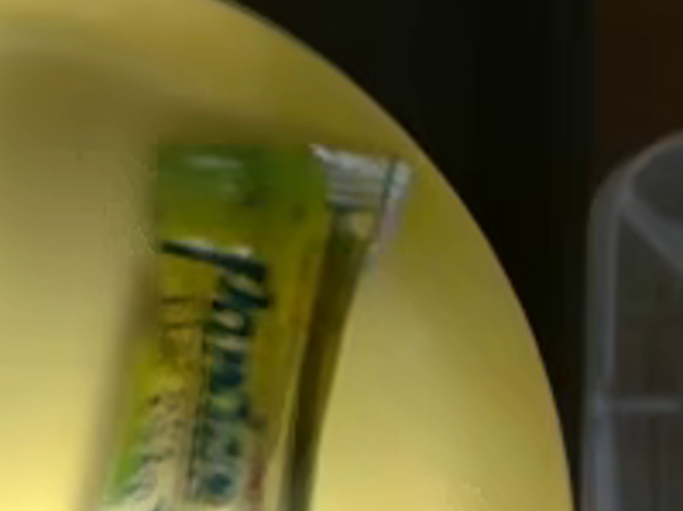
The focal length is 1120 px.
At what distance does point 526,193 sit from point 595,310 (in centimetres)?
2.3

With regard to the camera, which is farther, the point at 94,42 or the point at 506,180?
the point at 506,180

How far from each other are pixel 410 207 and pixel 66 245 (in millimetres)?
54

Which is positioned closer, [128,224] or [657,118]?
[128,224]

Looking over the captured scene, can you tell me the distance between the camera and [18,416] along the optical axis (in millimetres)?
172

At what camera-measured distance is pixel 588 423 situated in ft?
0.664

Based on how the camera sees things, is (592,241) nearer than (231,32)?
No

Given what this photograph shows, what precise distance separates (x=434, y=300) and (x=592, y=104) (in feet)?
0.168

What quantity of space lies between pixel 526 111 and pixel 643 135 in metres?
0.022

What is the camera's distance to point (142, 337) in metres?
0.178

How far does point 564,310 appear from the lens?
204 millimetres

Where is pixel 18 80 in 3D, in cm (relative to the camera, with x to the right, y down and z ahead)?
(-5.1, -2.8, 17.2)

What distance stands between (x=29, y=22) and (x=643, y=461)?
0.126m

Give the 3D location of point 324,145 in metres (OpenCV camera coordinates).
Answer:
(-0.003, -0.017, 0.180)

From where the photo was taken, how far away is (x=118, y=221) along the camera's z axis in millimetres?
178

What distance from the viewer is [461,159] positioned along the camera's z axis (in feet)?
0.661

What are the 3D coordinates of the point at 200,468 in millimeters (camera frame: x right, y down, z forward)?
(-22, 34, 176)

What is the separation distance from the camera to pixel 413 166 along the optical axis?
7.12 inches

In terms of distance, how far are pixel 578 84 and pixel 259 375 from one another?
0.077m

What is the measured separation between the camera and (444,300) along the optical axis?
182 millimetres

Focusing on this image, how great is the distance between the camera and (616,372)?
8.10 inches
